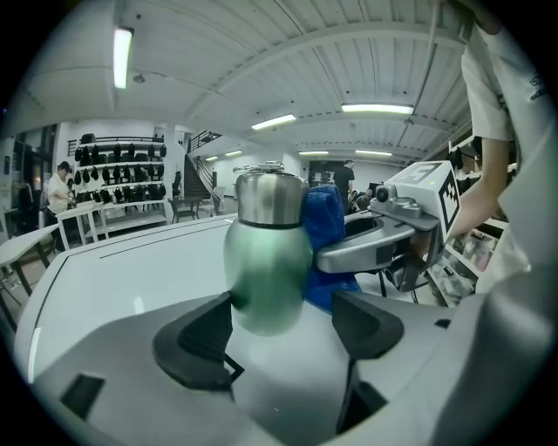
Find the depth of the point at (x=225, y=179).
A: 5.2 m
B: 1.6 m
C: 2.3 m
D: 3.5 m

A

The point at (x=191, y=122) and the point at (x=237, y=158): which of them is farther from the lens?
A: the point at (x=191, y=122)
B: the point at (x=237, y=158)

B

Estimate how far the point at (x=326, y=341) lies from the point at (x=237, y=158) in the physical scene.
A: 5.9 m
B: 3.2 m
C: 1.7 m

A

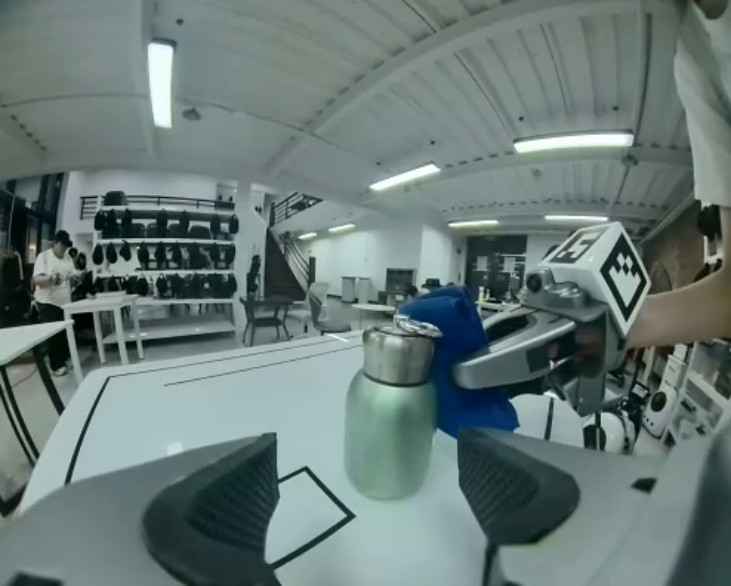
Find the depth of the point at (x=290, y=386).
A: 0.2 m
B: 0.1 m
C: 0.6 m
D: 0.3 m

D

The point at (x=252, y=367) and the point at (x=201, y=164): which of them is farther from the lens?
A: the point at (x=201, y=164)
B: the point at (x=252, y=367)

A

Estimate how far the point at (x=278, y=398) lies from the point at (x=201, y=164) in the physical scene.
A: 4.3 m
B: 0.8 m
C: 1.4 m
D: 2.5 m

A

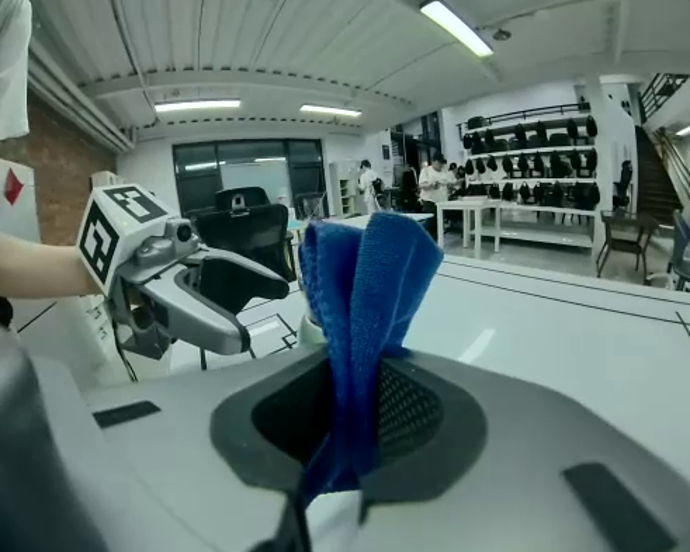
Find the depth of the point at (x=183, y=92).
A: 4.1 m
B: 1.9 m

B

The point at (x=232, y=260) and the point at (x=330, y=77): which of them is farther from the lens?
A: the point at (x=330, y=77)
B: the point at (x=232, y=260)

A

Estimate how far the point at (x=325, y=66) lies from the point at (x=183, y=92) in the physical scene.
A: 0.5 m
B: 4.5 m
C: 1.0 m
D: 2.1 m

D

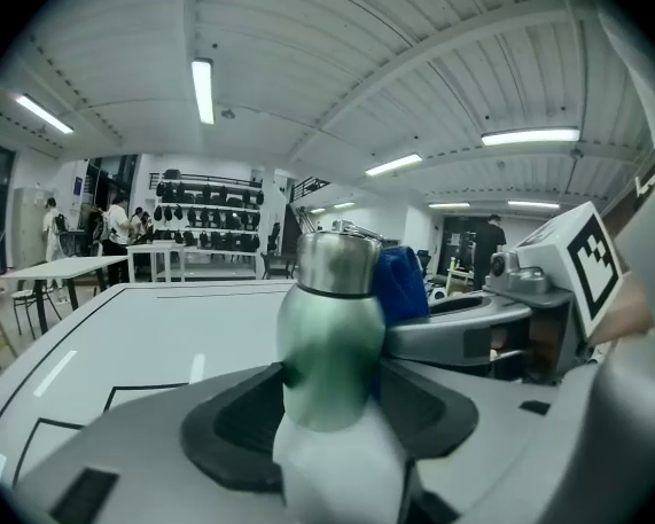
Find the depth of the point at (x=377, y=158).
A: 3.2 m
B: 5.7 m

A

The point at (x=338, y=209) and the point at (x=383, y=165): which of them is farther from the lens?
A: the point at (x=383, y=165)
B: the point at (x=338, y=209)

B

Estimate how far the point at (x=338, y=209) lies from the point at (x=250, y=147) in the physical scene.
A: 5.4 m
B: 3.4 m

B

